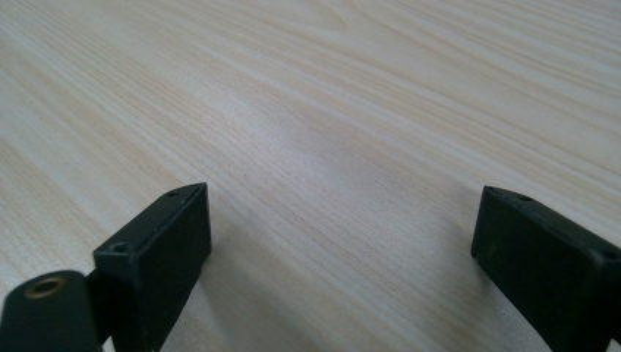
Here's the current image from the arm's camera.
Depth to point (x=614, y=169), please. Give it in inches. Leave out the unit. 4.5
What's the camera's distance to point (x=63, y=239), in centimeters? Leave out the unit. 10.4
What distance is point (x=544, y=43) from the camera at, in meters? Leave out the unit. 0.148
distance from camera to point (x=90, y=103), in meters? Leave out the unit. 0.131
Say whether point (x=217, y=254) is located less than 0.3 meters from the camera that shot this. Yes
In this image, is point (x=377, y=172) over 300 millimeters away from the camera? No
